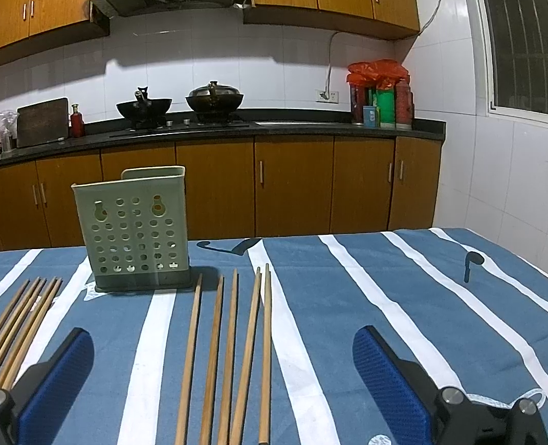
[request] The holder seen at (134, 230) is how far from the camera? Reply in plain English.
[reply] Seen from the camera, the holder seen at (134, 230) lies at a depth of 1.1 ft.
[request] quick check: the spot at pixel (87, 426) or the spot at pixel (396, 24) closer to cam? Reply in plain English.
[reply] Of the spot at pixel (396, 24) and the spot at pixel (87, 426), the one nearer the lens is the spot at pixel (87, 426).
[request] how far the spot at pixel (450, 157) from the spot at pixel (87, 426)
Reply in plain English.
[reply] The spot at pixel (87, 426) lies at a distance from the spot at pixel (450, 157) of about 6.6 ft.
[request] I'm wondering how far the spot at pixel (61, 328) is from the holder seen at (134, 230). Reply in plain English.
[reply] The segment joining the holder seen at (134, 230) and the spot at pixel (61, 328) has a length of 0.5 ft.
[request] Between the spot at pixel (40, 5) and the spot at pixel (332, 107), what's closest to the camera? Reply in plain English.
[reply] From the camera's viewpoint, the closer of the spot at pixel (40, 5) and the spot at pixel (332, 107) is the spot at pixel (40, 5).
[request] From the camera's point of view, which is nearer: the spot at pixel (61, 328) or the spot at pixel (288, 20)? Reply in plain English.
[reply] From the camera's viewpoint, the closer of the spot at pixel (61, 328) and the spot at pixel (288, 20) is the spot at pixel (61, 328).
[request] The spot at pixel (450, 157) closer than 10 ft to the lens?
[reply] yes
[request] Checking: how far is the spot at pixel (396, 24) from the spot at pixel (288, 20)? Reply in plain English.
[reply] In the real scene, the spot at pixel (396, 24) and the spot at pixel (288, 20) are separated by 2.3 ft, point to point.
